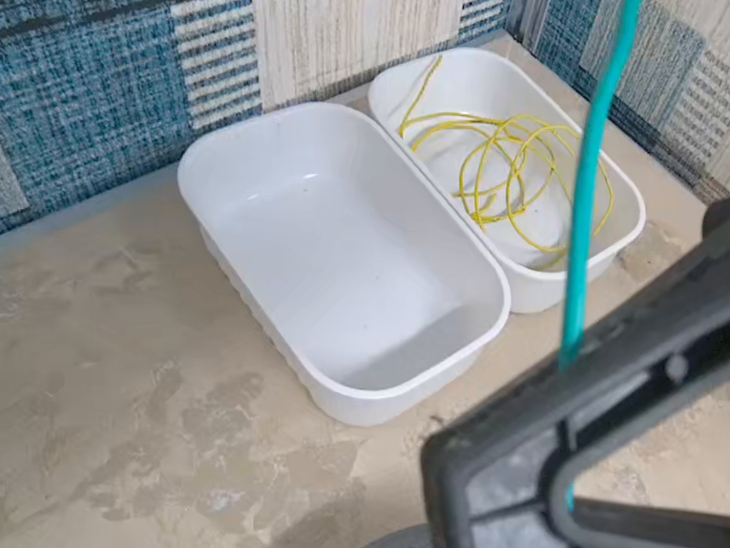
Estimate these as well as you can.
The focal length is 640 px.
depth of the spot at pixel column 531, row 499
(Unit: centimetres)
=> 7 cm.
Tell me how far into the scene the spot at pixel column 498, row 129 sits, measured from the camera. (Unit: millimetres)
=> 621 mm.
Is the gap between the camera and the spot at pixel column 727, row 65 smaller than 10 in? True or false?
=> False.
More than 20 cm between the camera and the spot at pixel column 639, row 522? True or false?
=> False.
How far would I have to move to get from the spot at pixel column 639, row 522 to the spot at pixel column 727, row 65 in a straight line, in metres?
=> 0.69 m.
